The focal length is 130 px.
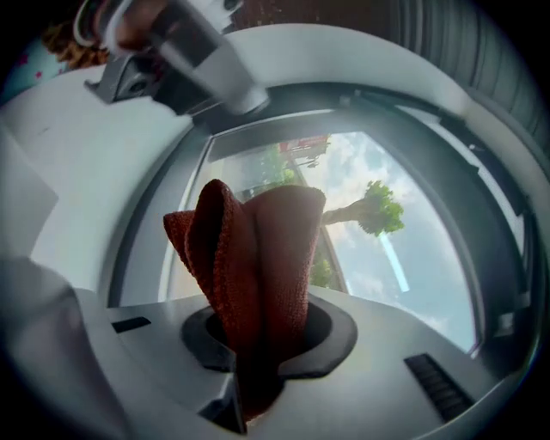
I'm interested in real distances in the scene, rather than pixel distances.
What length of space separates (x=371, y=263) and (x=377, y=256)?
0.71 inches

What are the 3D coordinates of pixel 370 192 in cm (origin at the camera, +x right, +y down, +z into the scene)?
(22.5, -5.7, 25.9)

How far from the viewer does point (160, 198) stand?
0.679ft

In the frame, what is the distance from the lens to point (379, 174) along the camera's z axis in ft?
0.903

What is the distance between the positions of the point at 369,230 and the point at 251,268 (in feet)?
0.824

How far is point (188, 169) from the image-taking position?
31.5cm

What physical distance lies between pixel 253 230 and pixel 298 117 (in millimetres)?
629

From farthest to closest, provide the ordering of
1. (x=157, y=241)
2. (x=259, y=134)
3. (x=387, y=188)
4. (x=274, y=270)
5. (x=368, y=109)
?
1. (x=259, y=134)
2. (x=368, y=109)
3. (x=387, y=188)
4. (x=157, y=241)
5. (x=274, y=270)

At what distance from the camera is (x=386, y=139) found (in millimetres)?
286

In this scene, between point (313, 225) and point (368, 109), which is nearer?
point (313, 225)

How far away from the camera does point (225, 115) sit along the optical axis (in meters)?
0.443

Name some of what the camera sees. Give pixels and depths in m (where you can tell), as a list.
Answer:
- cloth (254, 258): 0.065 m
- glass (387, 249)

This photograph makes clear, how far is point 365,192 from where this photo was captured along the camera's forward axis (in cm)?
26.3

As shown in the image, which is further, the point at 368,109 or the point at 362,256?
the point at 368,109

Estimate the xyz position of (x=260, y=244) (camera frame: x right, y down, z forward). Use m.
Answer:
(-0.007, 0.015, 0.068)

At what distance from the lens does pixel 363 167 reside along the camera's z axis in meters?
0.302

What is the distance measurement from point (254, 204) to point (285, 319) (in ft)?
0.216

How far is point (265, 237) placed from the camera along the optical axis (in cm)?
6.8
